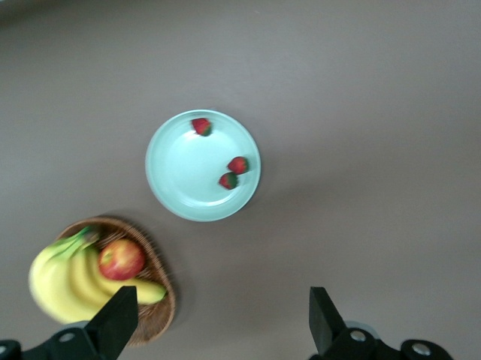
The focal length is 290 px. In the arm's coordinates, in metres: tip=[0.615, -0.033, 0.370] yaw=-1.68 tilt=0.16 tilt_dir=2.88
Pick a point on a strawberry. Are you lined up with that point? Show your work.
Strawberry: at (237, 165)
Going straight down, the gripper lands at: (241, 169)
Error right in the picture ≈ -0.006 m
Error up in the picture ≈ 0.007 m
Picture right, in the arm's axes = (cos(yaw), sin(yaw)) = (cos(-1.68), sin(-1.68)) = (-0.109, -0.994)
Picture up, in the arm's axes = (-sin(yaw), cos(yaw)) = (0.994, -0.109)
Move = error right * picture right + error up * picture up = -0.006 * (-0.109, -0.994) + 0.007 * (0.994, -0.109) = (0.008, 0.005) m
Target = tip + move = (0.615, -0.033) + (0.008, 0.005) = (0.623, -0.028) m
Length of the move = sqrt(0.008^2 + 0.005^2) = 0.009 m
Lined up (within 0.02 m)? 0.009 < 0.02, so yes
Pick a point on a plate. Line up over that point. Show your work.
Plate: at (186, 163)
Going straight down, the gripper lands at: (241, 169)
Error right in the picture ≈ -0.101 m
Error up in the picture ≈ 0.009 m
Picture right, in the arm's axes = (cos(yaw), sin(yaw)) = (cos(-1.68), sin(-1.68)) = (-0.109, -0.994)
Picture up, in the arm's axes = (-sin(yaw), cos(yaw)) = (0.994, -0.109)
Move = error right * picture right + error up * picture up = -0.101 * (-0.109, -0.994) + 0.009 * (0.994, -0.109) = (0.020, 0.099) m
Target = tip + move = (0.615, -0.033) + (0.020, 0.099) = (0.635, 0.066) m
Length of the move = sqrt(0.020^2 + 0.099^2) = 0.101 m
Already lined up (within 0.02 m)? 0.101 >= 0.02, so no
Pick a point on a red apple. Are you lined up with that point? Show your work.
Red apple: at (122, 258)
Going straight down, the gripper lands at: (241, 169)
Error right in the picture ≈ -0.211 m
Error up in the picture ≈ -0.150 m
Picture right, in the arm's axes = (cos(yaw), sin(yaw)) = (cos(-1.68), sin(-1.68)) = (-0.109, -0.994)
Picture up, in the arm's axes = (-sin(yaw), cos(yaw)) = (0.994, -0.109)
Move = error right * picture right + error up * picture up = -0.211 * (-0.109, -0.994) + (-0.150) * (0.994, -0.109) = (-0.126, 0.226) m
Target = tip + move = (0.615, -0.033) + (-0.126, 0.226) = (0.489, 0.193) m
Length of the move = sqrt((-0.126)^2 + 0.226^2) = 0.259 m
Lined up (within 0.02 m)? 0.259 >= 0.02, so no
